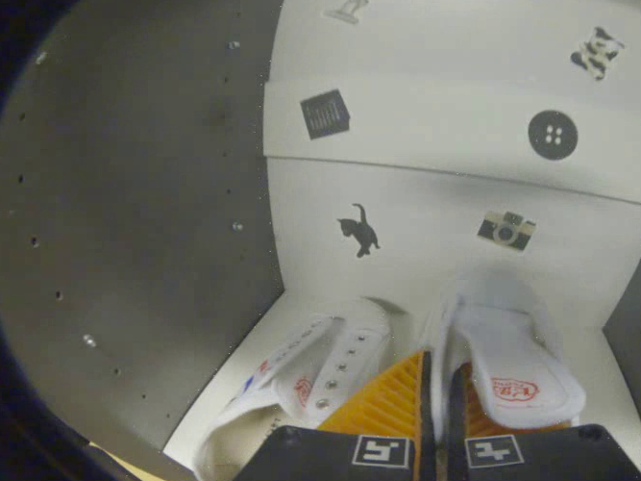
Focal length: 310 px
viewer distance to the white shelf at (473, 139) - 19.0 cm
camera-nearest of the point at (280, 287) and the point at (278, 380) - the point at (278, 380)
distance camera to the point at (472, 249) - 22.8 cm
